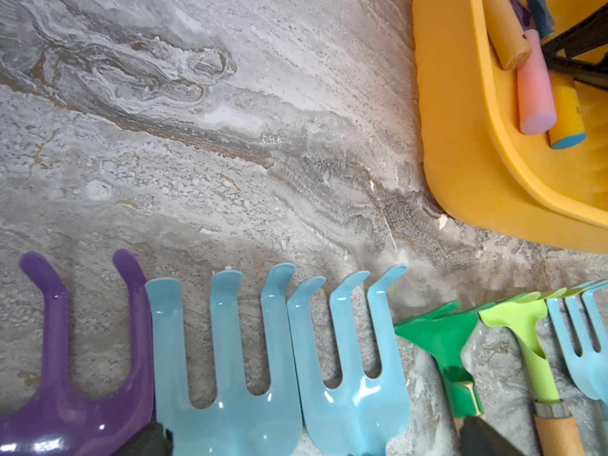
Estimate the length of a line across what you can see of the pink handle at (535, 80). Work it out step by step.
Physical size ≈ 9.3 cm
Opposite edges: (532, 29), (539, 134)
Apparent size = √((539 - 532)² + (134 - 29)²) = 105 px
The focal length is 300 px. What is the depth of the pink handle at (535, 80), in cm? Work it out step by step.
Depth = focal length · physical size / apparent size = 300 · 9.3 / 105 = 26.6 cm
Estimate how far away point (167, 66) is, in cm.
17.2
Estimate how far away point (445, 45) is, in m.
0.193
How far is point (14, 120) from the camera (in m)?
0.140
